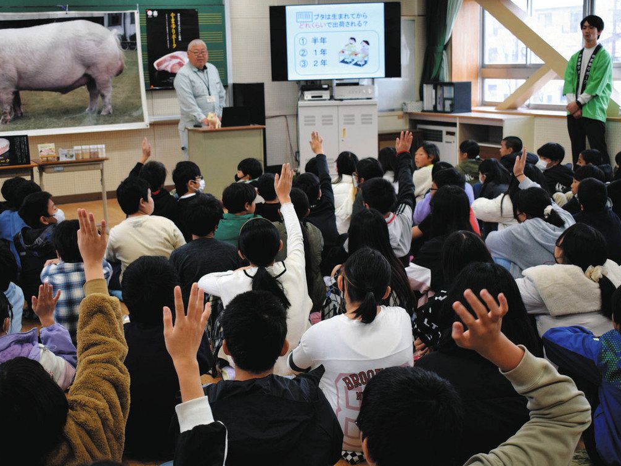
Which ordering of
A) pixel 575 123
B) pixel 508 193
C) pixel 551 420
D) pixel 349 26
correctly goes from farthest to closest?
pixel 349 26
pixel 575 123
pixel 508 193
pixel 551 420

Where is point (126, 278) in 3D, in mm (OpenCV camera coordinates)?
(-610, 151, 2283)

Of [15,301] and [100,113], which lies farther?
[100,113]

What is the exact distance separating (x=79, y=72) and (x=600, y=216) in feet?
19.2

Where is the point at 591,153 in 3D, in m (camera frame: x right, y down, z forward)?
(2.03, -0.58, 5.10)

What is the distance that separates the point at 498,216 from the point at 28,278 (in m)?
2.73

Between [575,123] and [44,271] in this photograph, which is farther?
[575,123]

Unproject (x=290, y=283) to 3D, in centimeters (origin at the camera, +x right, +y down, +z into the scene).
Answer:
(-8, 20, 271)

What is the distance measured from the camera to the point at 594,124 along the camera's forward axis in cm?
674

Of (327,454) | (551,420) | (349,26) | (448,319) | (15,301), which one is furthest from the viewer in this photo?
(349,26)

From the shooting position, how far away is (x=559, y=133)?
762 cm

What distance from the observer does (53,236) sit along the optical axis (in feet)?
9.66

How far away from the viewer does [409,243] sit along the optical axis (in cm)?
362

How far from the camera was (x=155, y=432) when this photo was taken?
90.8 inches

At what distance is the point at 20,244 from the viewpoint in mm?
3964

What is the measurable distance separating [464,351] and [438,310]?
23.0 inches

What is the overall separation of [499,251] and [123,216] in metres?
4.61

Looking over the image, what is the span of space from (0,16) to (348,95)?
3944 mm

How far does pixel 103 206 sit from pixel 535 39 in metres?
5.16

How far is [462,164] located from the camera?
5.44 meters

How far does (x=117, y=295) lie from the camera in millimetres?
3875

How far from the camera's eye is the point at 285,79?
326 inches

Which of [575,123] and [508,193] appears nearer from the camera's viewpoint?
[508,193]
